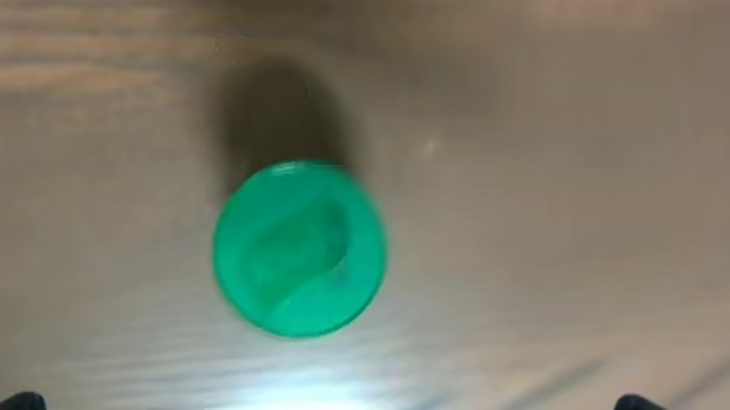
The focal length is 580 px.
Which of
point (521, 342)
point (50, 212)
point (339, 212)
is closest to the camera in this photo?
point (339, 212)

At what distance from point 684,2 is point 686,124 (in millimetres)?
63

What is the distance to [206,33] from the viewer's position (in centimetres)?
28.6

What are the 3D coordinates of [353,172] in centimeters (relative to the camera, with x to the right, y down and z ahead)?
(-0.7, -1.6, 29.5)

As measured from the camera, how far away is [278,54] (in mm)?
291

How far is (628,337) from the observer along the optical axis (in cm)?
31.4

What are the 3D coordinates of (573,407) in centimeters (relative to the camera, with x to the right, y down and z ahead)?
(10.9, 10.6, 30.9)

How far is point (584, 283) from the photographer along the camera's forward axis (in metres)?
0.311

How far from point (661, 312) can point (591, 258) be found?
0.157 feet

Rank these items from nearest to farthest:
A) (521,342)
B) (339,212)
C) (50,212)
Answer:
1. (339,212)
2. (50,212)
3. (521,342)

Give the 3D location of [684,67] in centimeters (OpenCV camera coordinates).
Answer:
(16.6, -7.2, 31.6)

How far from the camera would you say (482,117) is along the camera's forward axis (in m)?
0.304

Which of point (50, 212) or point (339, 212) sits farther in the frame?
point (50, 212)

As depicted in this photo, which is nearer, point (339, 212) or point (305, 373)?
point (339, 212)

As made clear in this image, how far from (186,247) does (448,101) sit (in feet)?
0.496

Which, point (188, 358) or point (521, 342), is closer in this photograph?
point (188, 358)

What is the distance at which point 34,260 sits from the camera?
10.79 inches

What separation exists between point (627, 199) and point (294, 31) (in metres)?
0.193

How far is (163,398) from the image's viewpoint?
28.1 cm

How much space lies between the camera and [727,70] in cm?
31.9

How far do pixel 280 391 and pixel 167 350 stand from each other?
0.197ft

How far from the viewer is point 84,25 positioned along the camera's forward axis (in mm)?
279

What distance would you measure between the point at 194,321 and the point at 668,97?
0.270m
